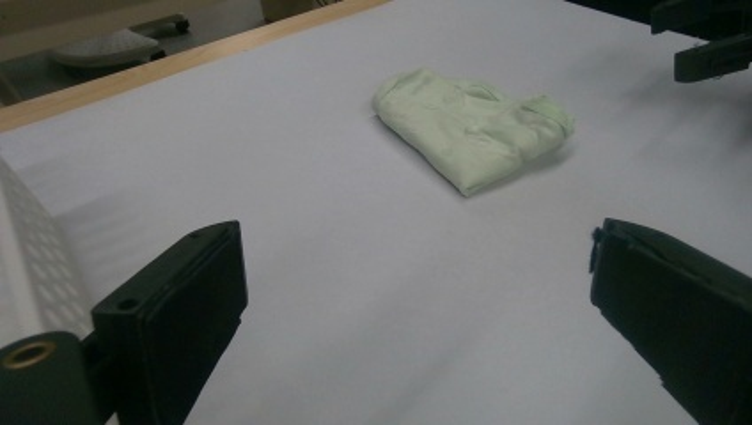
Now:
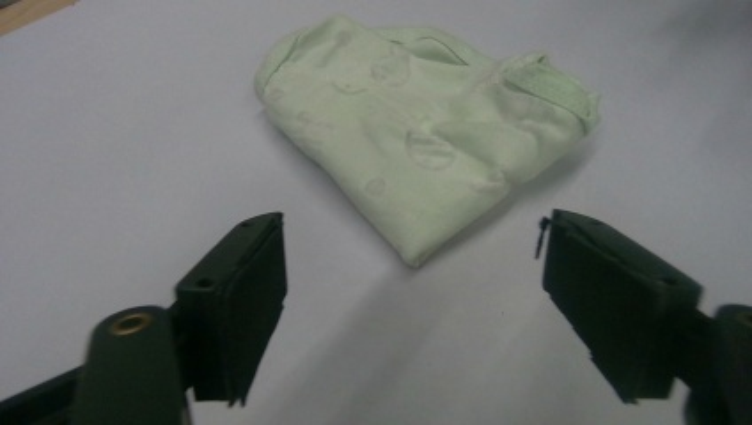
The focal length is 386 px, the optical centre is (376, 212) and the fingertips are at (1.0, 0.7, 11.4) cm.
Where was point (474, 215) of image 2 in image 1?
[501, 172]
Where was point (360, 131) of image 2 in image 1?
[437, 127]
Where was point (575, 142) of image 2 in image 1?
[559, 139]
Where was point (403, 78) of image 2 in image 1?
[461, 105]
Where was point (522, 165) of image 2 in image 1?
[529, 147]
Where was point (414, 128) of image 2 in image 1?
[468, 127]
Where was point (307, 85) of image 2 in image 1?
[405, 102]
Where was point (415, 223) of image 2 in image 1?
[469, 170]
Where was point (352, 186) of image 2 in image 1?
[432, 152]
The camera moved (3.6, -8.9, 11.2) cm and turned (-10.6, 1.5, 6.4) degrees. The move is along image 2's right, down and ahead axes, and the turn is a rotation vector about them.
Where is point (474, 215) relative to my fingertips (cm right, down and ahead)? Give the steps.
Match in image 1: (501, 172)
Lens distortion: small
With the camera's turn undone = (501, 172) rotated by (10.6, -1.5, -6.4) degrees = (485, 84)
Parallax in y = 84 − 215 = -131 px
Pixels from centre = 84 − 212 = -128 px
Depth = (focal length × move down − pixels from centre × move ahead) ÷ parallax = (386 × (-8.9) − (-128) × 11.2) ÷ (-131) = (-3435.4 − (-1433.6)) ÷ (-131) = -2001.8 ÷ (-131) = 15.3 cm
Right of the camera = (x − centre x) × depth ÷ focal length = (474 − 376) × 15.3 ÷ 386 = 3.9 cm
Down from the camera = (y − centre y) × depth ÷ focal length = (215 − 212) × 15.3 ÷ 386 = 0.1 cm
From the fingertips = (right, down, depth) − fingertips = (3.9, 0.1, 15.3) − (1.0, 0.7, 11.4) = (2.9, -0.6, 3.9) cm
Would the fingertips close on that exact spot? no
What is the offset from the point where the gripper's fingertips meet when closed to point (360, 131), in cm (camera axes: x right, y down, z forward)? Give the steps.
Match in image 1: (437, 127)
Lens distortion: small
With the camera's turn undone = (437, 127) rotated by (10.6, -1.5, -6.4) degrees = (416, 42)
Parallax in y = 42 − 131 = -89 px
Pixels from centre = 42 − 212 = -170 px
Depth = (focal length × move down − pixels from centre × move ahead) ÷ parallax = (386 × (-8.9) − (-170) × 11.2) ÷ (-89) = (-3435.4 − (-1904)) ÷ (-89) = -1531.4 ÷ (-89) = 17.2 cm
Right of the camera = (x − centre x) × depth ÷ focal length = (360 − 376) × 17.2 ÷ 386 = -0.7 cm
Down from the camera = (y − centre y) × depth ÷ focal length = (131 − 212) × 17.2 ÷ 386 = -3.6 cm
From the fingertips = (right, down, depth) − fingertips = (-0.7, -3.6, 17.2) − (1.0, 0.7, 11.4) = (-1.7, -4.3, 5.8) cm
Would the fingertips close on that exact spot? no
